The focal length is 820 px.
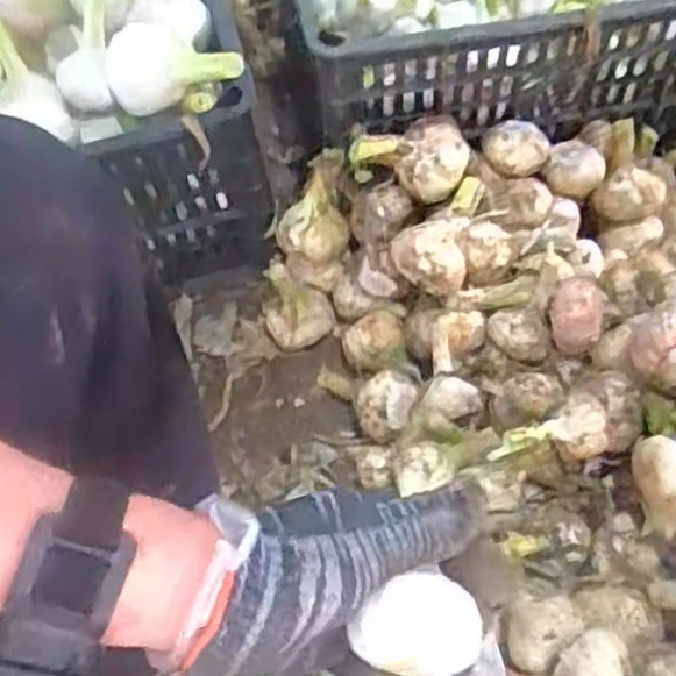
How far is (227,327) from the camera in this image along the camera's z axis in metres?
0.762

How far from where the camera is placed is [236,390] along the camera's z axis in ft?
2.419

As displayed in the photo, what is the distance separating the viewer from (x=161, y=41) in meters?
0.619

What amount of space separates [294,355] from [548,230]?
0.811 feet

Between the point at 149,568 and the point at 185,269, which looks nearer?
the point at 149,568

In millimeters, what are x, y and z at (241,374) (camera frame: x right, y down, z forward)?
(-87, 32, 746)

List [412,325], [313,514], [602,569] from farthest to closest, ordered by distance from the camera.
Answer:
[412,325] > [602,569] > [313,514]

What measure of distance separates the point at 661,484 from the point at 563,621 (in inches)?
4.24

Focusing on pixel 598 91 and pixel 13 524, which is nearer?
pixel 13 524

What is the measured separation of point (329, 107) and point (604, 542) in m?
0.413

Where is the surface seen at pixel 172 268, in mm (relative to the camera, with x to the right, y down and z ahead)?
(-149, -63, 745)

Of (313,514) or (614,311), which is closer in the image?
(313,514)

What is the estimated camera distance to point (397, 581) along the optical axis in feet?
1.036

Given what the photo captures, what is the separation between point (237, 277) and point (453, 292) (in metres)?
0.211

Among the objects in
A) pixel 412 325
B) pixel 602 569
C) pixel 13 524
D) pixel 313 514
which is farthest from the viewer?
pixel 412 325

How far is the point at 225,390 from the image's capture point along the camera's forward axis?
738 millimetres

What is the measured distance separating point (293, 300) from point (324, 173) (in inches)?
4.47

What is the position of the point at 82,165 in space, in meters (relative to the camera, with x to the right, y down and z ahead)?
(-0.113, -0.076, 0.364)

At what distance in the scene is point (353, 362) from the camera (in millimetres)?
733

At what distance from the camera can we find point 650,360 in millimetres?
566

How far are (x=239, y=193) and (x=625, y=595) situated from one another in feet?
1.393

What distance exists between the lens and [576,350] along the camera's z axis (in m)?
0.629

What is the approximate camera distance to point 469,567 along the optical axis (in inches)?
13.87
